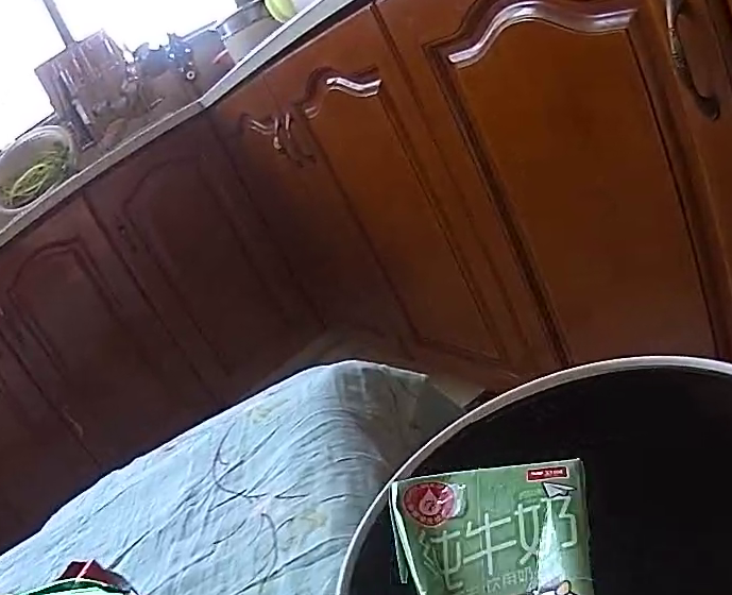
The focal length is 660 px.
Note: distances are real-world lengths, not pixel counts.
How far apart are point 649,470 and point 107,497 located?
1.455ft

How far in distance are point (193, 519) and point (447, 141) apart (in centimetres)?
58.9

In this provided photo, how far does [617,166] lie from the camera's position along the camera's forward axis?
0.61 m

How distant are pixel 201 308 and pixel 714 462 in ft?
4.98

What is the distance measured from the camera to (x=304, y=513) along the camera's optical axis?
34.7 centimetres

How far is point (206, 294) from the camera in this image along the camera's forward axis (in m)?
1.66

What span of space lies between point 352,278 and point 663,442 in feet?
3.83

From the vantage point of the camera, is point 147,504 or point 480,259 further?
point 480,259

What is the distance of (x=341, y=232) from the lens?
52.09 inches

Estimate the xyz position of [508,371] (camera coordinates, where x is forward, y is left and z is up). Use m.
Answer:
(1.071, -0.237, -0.122)

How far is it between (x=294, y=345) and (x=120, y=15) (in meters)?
1.38

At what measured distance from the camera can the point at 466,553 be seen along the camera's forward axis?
131mm

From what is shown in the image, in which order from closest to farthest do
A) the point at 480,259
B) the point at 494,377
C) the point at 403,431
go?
the point at 403,431, the point at 480,259, the point at 494,377

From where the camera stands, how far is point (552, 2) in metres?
0.56

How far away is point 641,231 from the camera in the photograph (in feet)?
2.08

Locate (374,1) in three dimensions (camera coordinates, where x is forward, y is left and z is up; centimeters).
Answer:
(78.6, 0.2, 38.5)

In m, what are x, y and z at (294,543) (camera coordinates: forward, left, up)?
(0.328, 0.040, -0.128)

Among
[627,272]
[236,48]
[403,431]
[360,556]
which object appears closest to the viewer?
[360,556]

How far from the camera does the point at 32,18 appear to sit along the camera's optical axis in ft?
6.50

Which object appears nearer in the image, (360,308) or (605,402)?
(605,402)

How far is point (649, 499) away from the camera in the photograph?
0.29 m

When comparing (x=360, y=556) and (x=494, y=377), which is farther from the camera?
(x=494, y=377)

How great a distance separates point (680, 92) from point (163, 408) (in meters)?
1.46
